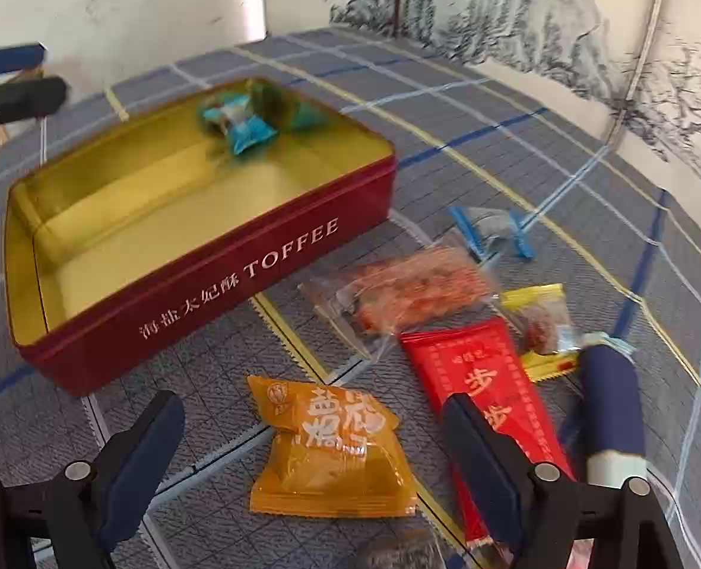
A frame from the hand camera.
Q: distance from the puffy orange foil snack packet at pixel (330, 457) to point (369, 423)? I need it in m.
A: My estimate is 0.019 meters.
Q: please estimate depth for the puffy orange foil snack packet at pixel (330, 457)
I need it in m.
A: Maybe 0.123 meters.
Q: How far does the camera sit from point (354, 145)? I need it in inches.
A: Depth: 9.6 inches.
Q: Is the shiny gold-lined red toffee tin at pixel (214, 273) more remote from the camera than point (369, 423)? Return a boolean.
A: True
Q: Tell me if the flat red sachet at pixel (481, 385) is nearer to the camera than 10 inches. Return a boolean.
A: True
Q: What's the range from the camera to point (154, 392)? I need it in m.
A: Point (154, 392) sits about 0.158 meters away.
